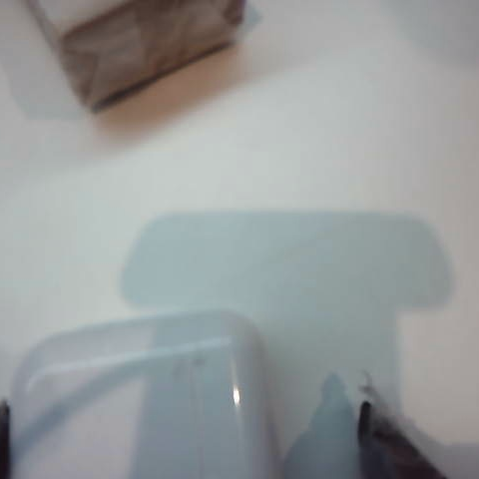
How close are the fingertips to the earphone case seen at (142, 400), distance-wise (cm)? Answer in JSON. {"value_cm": 1.1}
